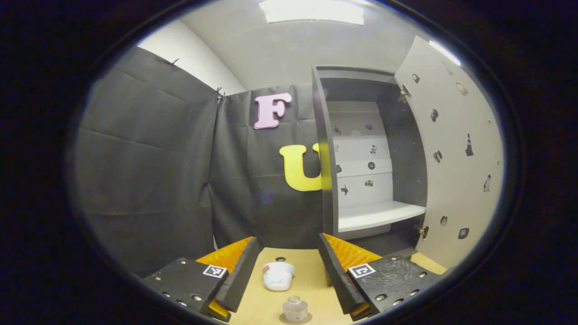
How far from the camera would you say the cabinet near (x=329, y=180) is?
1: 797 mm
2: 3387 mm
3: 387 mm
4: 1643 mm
3
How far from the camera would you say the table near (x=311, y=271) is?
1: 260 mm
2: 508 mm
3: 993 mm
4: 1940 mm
2
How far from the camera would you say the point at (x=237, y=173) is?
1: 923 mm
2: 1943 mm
1
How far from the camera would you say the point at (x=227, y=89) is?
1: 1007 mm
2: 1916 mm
2
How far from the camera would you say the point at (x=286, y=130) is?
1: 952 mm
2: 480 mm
1
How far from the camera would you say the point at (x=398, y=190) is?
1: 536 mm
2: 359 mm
1
